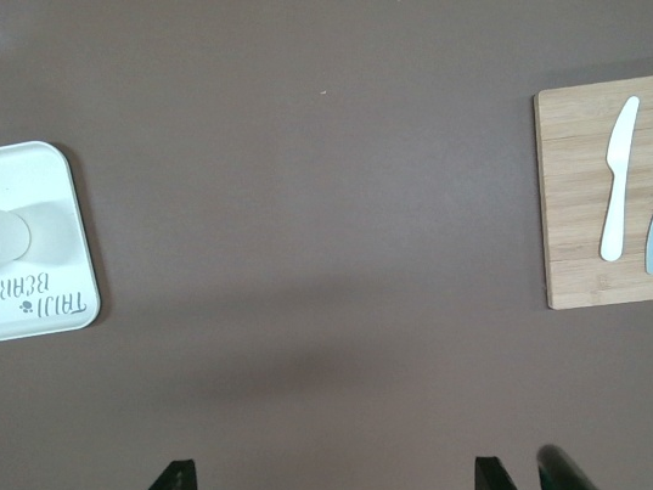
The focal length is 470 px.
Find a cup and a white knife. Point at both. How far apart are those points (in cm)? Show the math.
Cup: at (3, 237), depth: about 50.9 cm
White knife: at (619, 152), depth: about 49.5 cm
Difference across the image: about 67.1 cm
Depth difference = 50.9 - 49.5 = 1.4 cm
Distance = sqrt(difference across the image^2 + depth difference^2) = sqrt(67.1^2 + 1.4^2) = 67.1 cm
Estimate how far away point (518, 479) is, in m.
0.567
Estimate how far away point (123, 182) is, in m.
0.543
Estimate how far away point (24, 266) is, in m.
0.560
